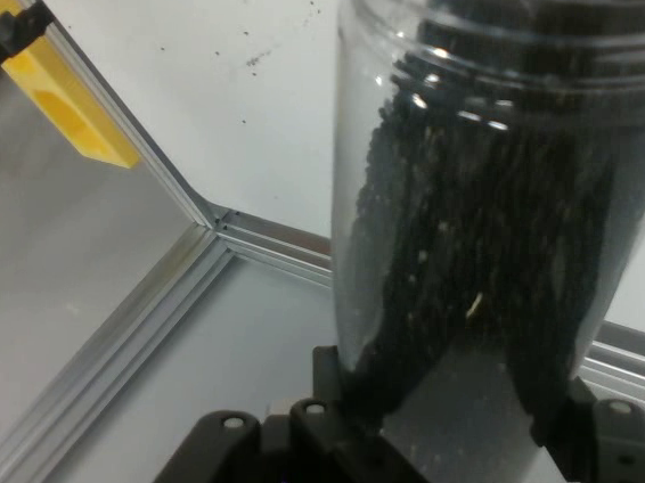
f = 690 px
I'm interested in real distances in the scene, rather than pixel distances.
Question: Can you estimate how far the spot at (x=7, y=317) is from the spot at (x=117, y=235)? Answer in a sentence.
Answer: The direct distance between the spot at (x=117, y=235) and the spot at (x=7, y=317) works out to 237 mm.

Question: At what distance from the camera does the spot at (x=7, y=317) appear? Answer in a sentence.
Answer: The distance between the camera and the spot at (x=7, y=317) comes out to 1227 mm.

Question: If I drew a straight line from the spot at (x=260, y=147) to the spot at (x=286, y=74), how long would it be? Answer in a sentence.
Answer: The vector from the spot at (x=260, y=147) to the spot at (x=286, y=74) has a length of 132 mm.

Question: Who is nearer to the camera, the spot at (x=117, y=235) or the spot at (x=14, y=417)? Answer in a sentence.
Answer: Comparing the spot at (x=117, y=235) with the spot at (x=14, y=417), the nearer to the camera is the spot at (x=14, y=417).

